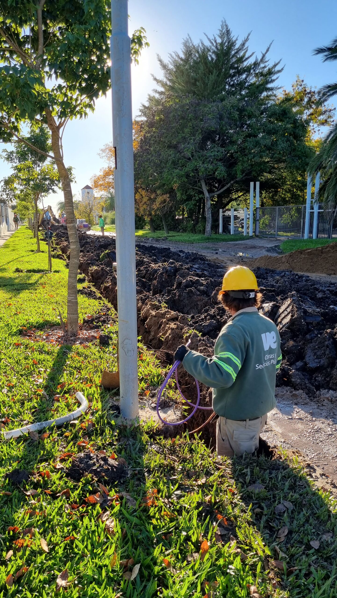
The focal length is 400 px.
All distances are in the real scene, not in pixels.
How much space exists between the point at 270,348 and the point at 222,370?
1.66 feet

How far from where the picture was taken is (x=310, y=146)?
99.7 ft

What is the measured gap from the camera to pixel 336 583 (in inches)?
80.7

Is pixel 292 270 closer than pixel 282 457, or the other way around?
pixel 282 457

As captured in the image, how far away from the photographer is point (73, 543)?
2266 millimetres

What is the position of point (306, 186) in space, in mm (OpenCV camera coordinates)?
(11507, -9446, 33219)

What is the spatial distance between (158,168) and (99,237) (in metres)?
8.70

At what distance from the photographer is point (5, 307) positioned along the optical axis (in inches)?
301

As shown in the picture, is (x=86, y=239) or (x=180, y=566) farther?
(x=86, y=239)

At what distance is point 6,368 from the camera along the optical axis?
4.64 meters

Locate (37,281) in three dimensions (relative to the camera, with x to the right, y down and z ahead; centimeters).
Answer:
(-352, -46, 1067)

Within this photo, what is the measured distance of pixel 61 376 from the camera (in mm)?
4496

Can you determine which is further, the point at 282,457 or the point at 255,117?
the point at 255,117

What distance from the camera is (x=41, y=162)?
1662 cm

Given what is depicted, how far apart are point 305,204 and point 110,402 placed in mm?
34455

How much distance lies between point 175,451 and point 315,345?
2895 mm

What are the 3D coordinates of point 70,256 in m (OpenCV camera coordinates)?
(-1.46, -0.64, 5.93)

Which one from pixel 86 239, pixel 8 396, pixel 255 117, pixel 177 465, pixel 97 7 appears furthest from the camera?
pixel 255 117

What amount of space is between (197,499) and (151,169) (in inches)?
1071

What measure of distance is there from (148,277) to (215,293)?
10.2ft

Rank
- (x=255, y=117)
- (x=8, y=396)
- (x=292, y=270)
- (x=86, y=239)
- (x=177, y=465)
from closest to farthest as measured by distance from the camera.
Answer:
(x=177, y=465) → (x=8, y=396) → (x=292, y=270) → (x=86, y=239) → (x=255, y=117)

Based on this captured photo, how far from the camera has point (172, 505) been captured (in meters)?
2.62

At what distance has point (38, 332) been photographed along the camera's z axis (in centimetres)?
616
